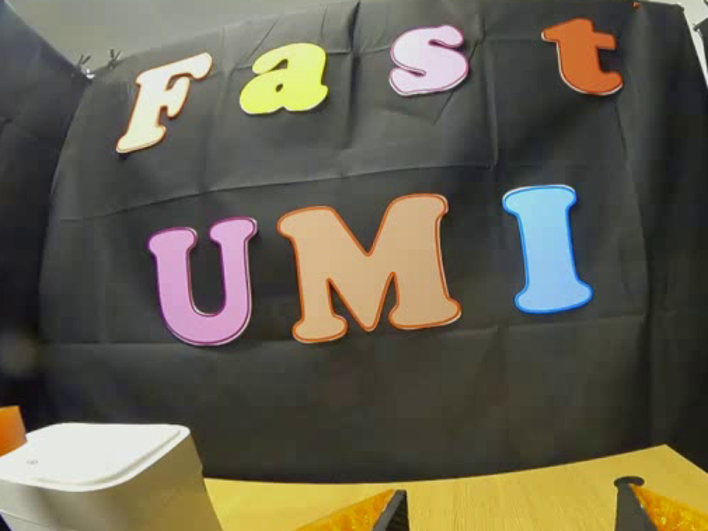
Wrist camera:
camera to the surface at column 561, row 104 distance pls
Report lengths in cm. 109.7
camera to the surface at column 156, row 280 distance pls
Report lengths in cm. 120.4
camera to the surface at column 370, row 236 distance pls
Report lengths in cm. 113.2
